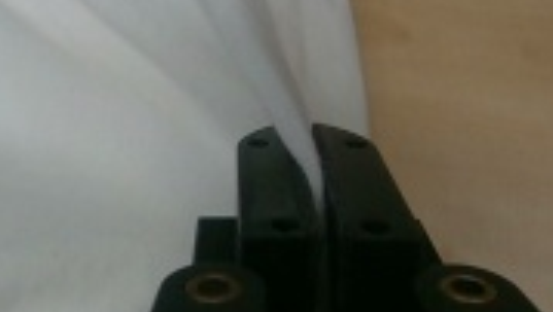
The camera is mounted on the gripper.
Estimate the camera's range to pixel 159,217. [centimetres] A rough figure will do.

13 cm

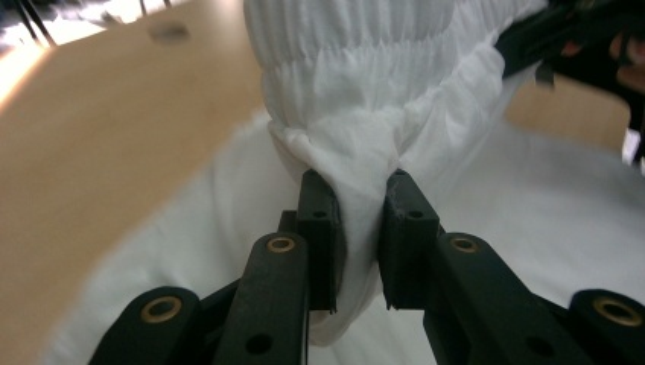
Estimate the camera's range to pixel 487,257. [centimetres] A rough figure will do.

7 cm

